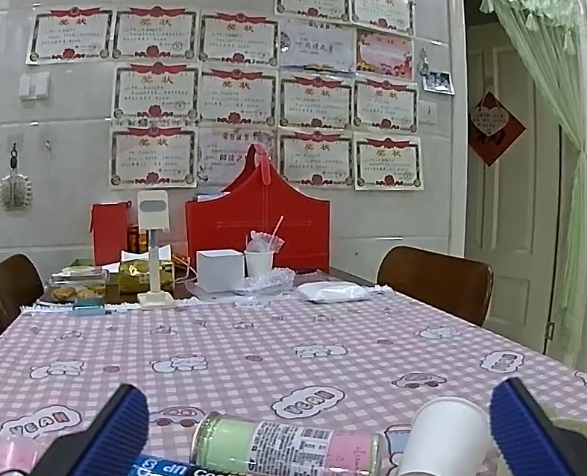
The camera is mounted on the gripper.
far object pixel <159, 140> vs the white paper cup at pixel <441, 463>:
pixel <159, 140>
depth reading for the red bag at pixel <258, 217>:
1.28 m
distance from the pink-green can at pixel <292, 456> to pixel <491, 216>:
2.42 m
extra camera distance pixel <491, 216> compared to pixel <290, 10>:
0.96 m
distance camera to the pink-green can at pixel <292, 456>:
0.29 m
distance camera to pixel <438, 211>:
1.72 m
measured distance the white paper cup at pixel <441, 463> to the red bag at pixel <258, 217>:
1.04 m
depth to pixel <139, 58>:
1.33 m
